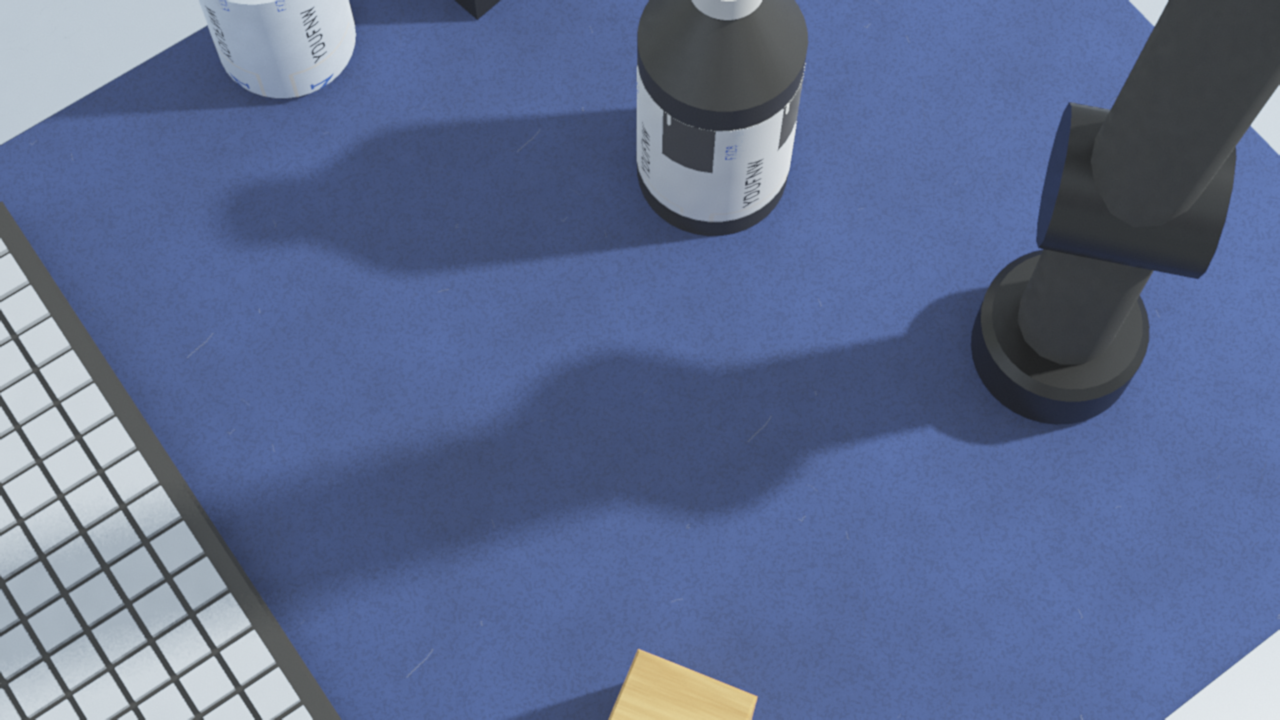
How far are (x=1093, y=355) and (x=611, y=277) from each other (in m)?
0.214

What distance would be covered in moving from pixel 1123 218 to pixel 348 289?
13.78 inches

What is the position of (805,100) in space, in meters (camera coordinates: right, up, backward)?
(0.078, 0.122, -0.890)

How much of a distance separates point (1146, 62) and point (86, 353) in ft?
1.536

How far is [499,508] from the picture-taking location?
2.661 ft

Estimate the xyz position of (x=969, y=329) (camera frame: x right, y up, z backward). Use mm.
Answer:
(146, 14, -844)

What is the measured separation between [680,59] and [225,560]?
0.278 m

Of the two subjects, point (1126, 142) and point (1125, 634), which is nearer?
point (1126, 142)

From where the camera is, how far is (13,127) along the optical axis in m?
1.927

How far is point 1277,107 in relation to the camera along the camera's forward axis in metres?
1.941

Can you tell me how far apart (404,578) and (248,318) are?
0.141 m

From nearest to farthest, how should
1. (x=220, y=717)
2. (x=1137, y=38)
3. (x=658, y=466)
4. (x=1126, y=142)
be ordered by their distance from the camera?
(x=1126, y=142) → (x=220, y=717) → (x=658, y=466) → (x=1137, y=38)

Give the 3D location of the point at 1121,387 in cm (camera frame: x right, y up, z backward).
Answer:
(20.3, -1.2, -80.2)

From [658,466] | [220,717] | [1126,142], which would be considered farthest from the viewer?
[658,466]

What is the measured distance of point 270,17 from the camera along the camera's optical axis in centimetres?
82.2

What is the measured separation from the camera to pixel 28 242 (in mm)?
846

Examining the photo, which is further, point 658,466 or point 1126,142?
point 658,466

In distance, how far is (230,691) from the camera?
76.4cm

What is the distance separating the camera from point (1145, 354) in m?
0.806

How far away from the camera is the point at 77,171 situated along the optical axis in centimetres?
87.4

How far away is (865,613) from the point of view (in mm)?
794

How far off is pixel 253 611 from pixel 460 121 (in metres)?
0.250
